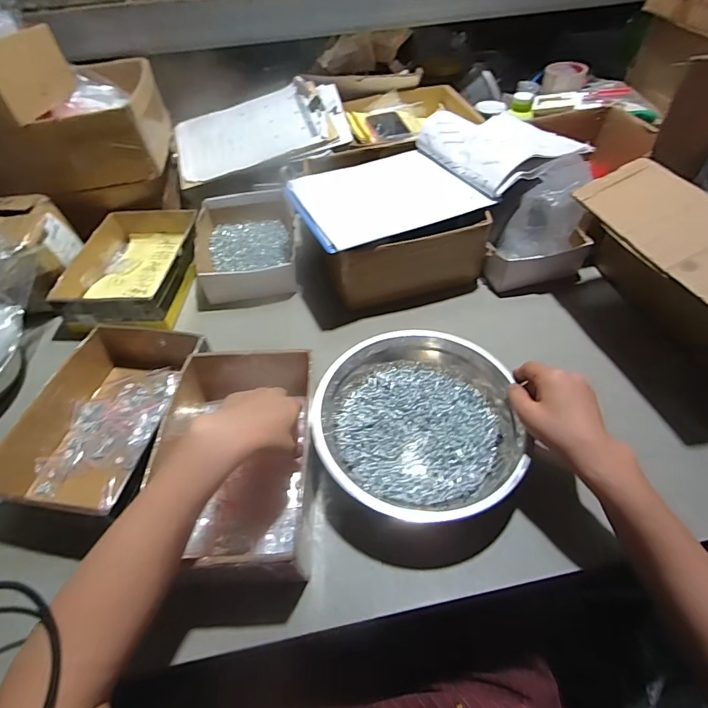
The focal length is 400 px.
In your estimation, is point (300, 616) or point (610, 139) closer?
point (300, 616)

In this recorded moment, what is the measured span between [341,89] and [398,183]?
0.355 m

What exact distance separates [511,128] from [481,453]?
0.616 m

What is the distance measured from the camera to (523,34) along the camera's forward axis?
1.185 metres

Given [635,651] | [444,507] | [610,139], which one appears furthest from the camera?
[610,139]

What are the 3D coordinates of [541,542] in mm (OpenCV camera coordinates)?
(205, 206, 441)

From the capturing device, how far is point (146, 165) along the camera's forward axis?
0.714 metres

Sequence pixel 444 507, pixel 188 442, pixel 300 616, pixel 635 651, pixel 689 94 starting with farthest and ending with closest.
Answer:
pixel 635 651 > pixel 689 94 > pixel 444 507 > pixel 300 616 > pixel 188 442

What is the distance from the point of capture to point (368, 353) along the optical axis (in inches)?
22.31

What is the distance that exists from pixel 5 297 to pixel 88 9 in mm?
547

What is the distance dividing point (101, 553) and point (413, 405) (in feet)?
1.182

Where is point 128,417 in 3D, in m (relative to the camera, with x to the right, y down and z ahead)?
(-0.297, 0.084, 0.531)

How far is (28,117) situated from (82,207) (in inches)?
5.71

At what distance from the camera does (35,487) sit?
485 millimetres

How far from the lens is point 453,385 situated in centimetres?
55.2

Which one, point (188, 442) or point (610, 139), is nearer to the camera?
point (188, 442)

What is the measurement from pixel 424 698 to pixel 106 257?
2.653 ft

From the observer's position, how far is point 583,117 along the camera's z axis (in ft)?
2.706

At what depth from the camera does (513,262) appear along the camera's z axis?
25.51 inches

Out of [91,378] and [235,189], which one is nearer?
[91,378]

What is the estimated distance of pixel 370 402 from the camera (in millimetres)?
531

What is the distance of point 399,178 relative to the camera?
2.338ft

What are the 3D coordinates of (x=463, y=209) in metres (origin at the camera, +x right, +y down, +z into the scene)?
(0.169, -0.224, 0.626)
